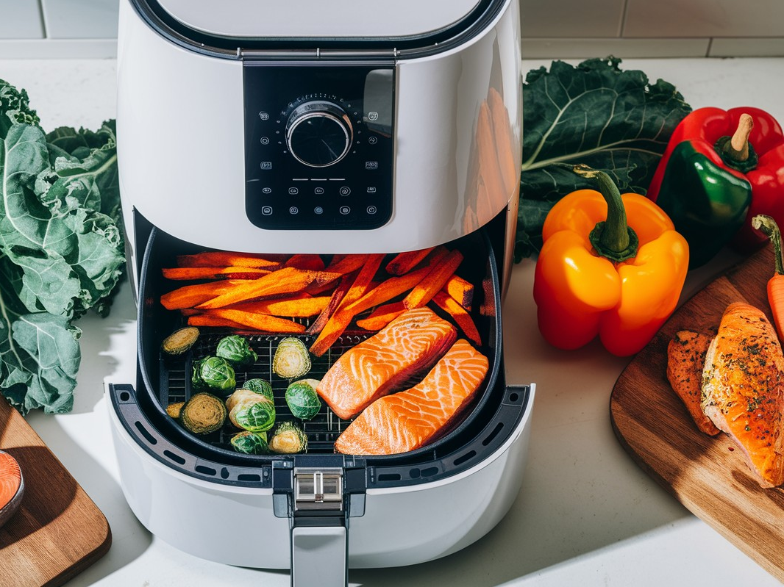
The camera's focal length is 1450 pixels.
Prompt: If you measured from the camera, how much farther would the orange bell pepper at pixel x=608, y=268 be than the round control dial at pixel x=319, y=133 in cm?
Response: 14.3cm

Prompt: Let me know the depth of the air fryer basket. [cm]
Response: 92.9cm

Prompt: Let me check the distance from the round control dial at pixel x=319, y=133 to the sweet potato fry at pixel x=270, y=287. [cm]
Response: 14.6cm

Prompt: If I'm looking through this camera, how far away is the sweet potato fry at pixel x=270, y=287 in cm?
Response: 96.6cm

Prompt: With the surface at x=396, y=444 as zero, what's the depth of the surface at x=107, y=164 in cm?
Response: 19.2cm

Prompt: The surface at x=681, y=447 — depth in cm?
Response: 96.6cm

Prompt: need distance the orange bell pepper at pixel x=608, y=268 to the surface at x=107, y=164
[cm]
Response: 37.3cm

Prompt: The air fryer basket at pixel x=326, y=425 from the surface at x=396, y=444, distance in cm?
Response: 6.4cm

